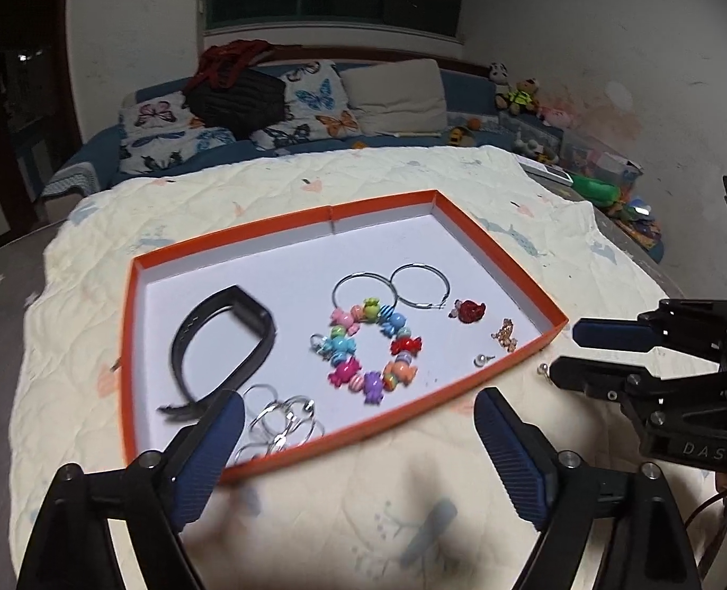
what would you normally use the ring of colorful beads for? Wearing as jewelry
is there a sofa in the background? Yes, a blue one.
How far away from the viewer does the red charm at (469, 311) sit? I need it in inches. 9.2
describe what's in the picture A shallow white tray with an orange rim sits on a quilted cover, holding a black wristband, a colorful beaded bracelet, hoops and small trinkets, with black gripper fingers in front and a sofa behind.
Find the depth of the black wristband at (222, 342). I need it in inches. 8.2
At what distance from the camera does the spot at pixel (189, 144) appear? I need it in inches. 48.3
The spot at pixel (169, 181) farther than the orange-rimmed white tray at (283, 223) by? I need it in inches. 3.0
